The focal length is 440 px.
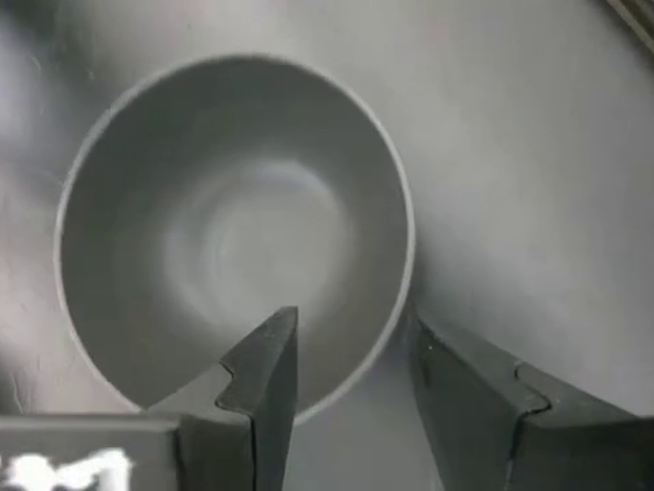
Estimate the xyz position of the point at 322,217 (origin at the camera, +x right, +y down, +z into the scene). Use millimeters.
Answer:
(-3, -14, 227)

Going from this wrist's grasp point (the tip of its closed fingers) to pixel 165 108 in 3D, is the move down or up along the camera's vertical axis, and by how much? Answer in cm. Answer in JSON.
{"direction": "up", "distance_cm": 7.9}

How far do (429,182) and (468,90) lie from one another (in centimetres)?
5.2

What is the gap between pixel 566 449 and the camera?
5.1 cm

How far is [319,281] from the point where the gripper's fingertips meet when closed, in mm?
113

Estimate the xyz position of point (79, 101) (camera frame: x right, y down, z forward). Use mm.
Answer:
(-170, -99, 295)

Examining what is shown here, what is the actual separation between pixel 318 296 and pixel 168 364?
0.254ft

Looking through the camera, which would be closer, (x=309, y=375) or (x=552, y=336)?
(x=309, y=375)

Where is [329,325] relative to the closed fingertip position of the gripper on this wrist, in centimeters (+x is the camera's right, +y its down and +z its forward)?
(-0.5, 1.8, 9.8)

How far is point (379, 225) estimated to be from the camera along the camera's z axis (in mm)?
189

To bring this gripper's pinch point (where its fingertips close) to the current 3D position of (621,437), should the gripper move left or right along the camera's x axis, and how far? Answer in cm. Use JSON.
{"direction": "right", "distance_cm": 2.2}

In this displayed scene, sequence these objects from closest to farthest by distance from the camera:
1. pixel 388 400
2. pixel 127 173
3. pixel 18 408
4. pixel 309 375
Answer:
pixel 309 375 < pixel 127 173 < pixel 388 400 < pixel 18 408

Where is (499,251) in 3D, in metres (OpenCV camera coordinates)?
(0.085, 0.003, 0.221)

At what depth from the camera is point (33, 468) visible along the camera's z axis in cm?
3.5

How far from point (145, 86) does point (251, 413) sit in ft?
0.56

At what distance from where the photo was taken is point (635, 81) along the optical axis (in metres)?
0.22

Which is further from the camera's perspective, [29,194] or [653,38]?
[29,194]

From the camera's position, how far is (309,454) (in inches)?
9.02

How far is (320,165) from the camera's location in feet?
0.69

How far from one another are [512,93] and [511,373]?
0.649 ft

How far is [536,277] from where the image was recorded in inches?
8.51

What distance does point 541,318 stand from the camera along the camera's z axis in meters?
0.21

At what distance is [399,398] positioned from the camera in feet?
0.73

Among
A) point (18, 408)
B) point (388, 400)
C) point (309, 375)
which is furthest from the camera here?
point (18, 408)

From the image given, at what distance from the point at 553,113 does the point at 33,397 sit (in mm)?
347

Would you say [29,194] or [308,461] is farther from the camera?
[29,194]

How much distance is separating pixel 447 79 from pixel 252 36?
121 mm
